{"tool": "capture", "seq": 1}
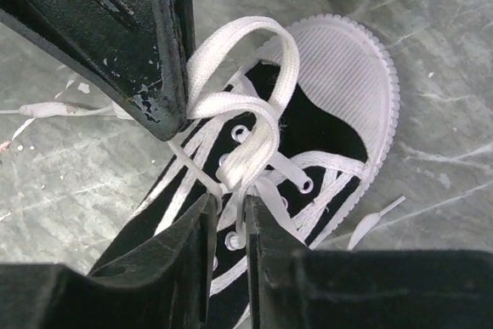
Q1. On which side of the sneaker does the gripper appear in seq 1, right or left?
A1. Left

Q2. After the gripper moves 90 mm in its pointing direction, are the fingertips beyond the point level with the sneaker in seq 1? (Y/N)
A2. Y

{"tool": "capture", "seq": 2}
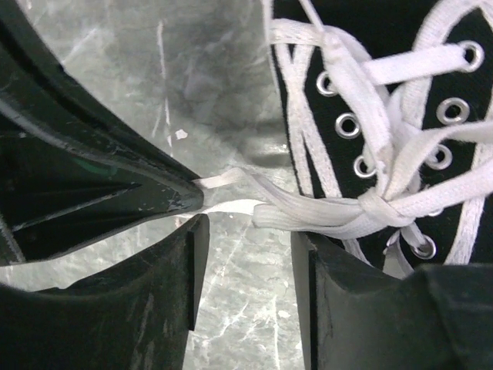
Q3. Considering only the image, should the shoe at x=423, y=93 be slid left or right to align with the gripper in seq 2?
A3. Left

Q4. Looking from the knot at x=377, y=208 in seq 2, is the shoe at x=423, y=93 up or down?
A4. Up

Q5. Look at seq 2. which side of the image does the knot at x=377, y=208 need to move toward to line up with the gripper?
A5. Left

